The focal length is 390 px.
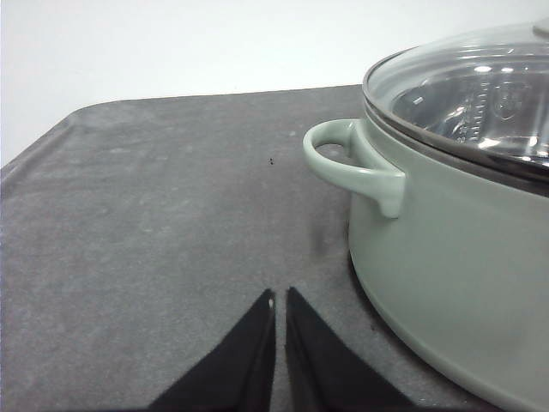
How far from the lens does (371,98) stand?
212mm

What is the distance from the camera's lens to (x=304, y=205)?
1.281 feet

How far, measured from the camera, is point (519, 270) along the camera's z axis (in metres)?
0.150

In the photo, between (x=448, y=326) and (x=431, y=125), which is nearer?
(x=448, y=326)

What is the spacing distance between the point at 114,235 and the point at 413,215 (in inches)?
11.46

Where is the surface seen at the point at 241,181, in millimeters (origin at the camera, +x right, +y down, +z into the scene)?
(-50, -27, 443)

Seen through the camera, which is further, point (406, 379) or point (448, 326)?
point (406, 379)

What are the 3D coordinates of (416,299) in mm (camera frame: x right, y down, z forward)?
(67, 49, 201)

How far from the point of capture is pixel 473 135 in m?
0.312

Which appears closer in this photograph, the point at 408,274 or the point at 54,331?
the point at 408,274

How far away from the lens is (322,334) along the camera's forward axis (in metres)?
0.096

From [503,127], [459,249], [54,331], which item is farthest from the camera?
[503,127]

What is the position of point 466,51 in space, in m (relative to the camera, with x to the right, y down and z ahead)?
(0.136, -0.116, 0.294)

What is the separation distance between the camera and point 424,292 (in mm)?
194

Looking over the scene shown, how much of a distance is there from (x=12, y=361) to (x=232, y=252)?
0.550 feet

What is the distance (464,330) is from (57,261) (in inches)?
12.77

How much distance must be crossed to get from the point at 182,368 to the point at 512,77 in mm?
319

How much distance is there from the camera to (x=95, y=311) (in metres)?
0.289

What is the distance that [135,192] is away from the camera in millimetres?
437

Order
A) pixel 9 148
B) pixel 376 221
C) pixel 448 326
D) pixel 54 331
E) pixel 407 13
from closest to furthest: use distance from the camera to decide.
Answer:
pixel 448 326 < pixel 376 221 < pixel 54 331 < pixel 407 13 < pixel 9 148

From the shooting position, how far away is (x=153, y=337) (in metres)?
0.266

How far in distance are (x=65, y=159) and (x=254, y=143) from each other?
0.836 ft

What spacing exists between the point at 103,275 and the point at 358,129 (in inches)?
9.38
